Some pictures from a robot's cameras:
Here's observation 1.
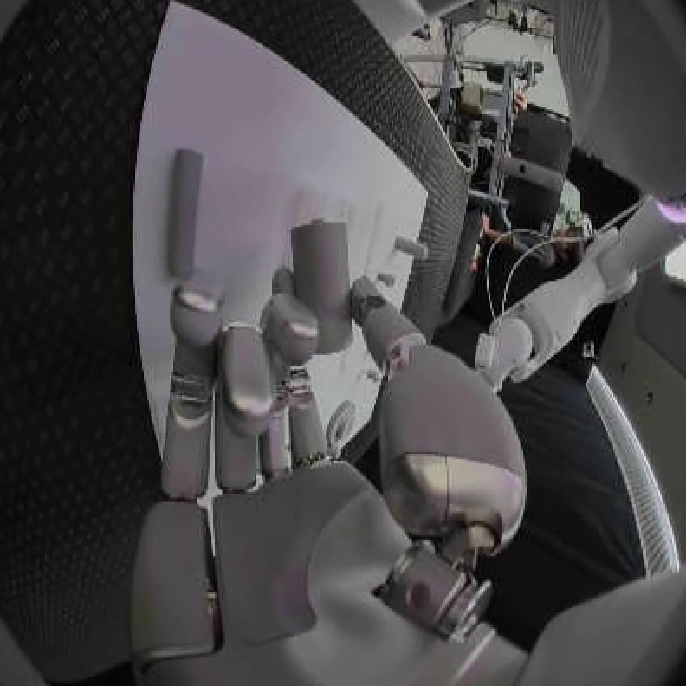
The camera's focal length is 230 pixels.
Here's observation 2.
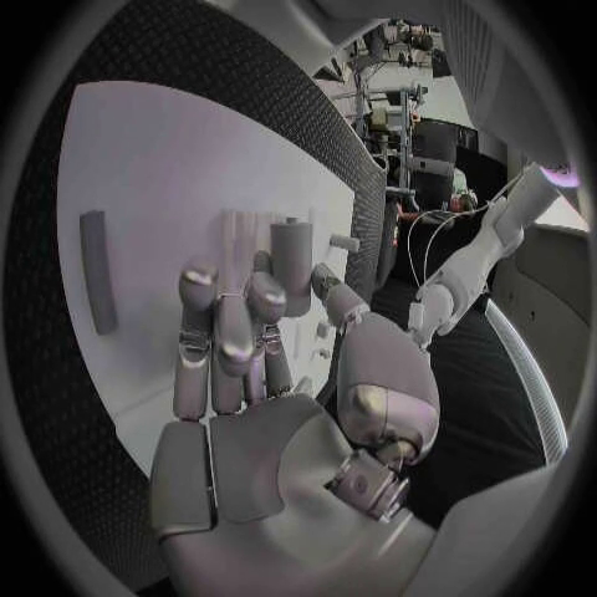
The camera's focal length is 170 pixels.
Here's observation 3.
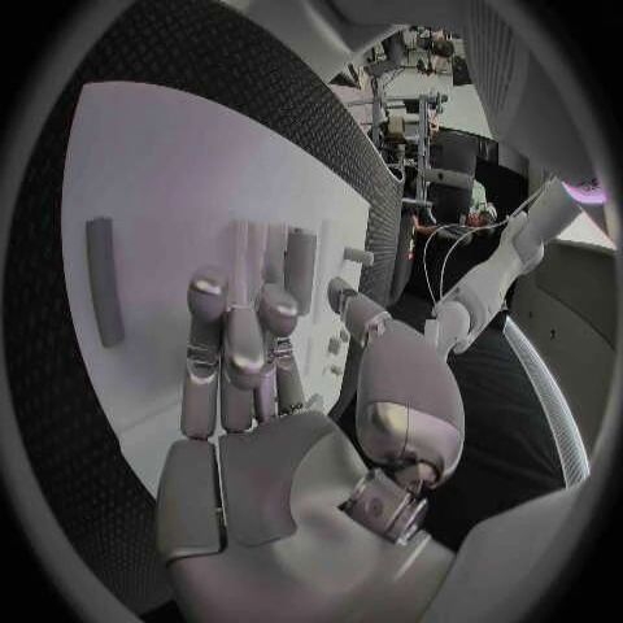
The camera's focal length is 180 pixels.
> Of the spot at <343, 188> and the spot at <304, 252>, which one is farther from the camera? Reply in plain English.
the spot at <343, 188>
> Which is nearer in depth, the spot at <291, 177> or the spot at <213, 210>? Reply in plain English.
The spot at <213, 210> is closer.
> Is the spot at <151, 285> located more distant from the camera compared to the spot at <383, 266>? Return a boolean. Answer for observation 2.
false
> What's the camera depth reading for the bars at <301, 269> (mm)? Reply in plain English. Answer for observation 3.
Maybe 142 mm.
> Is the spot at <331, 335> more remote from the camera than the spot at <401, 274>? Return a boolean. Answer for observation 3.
false
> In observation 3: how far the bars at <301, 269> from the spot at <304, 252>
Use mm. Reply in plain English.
roughly 11 mm
